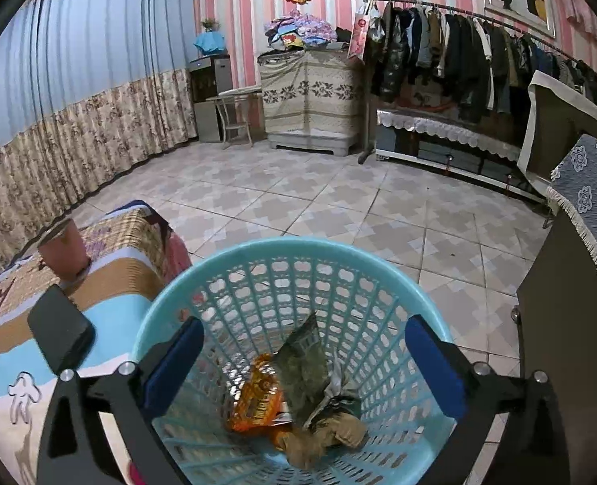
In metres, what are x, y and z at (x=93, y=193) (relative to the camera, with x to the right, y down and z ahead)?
(-2.069, -0.498, 1.812)

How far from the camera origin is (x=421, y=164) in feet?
5.545

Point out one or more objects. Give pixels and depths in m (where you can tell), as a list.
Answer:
- crumpled brown paper wad (322, 439): 0.214 m
- dark green packet (302, 366)
- orange snack wrapper (258, 397): 0.283 m
- blue plastic basket (286, 258): 0.252 m

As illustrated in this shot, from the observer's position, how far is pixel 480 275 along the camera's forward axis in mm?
812

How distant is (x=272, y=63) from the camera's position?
5.141 feet

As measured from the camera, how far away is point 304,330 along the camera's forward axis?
0.243 m

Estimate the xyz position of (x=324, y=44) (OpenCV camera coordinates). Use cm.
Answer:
(17.2, -137.0, 129.9)

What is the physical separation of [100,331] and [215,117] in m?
2.675

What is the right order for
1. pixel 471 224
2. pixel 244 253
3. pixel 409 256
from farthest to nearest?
1. pixel 471 224
2. pixel 409 256
3. pixel 244 253

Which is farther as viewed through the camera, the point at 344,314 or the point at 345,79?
the point at 345,79

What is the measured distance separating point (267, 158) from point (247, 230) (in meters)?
0.972

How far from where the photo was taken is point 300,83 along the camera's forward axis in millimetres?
1595

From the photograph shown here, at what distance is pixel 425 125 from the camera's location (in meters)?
1.445

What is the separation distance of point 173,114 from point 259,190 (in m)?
1.839

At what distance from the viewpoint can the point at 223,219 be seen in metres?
1.211

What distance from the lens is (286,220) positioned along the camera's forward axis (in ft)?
3.856

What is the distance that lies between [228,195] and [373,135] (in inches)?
50.26

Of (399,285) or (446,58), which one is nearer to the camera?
(399,285)
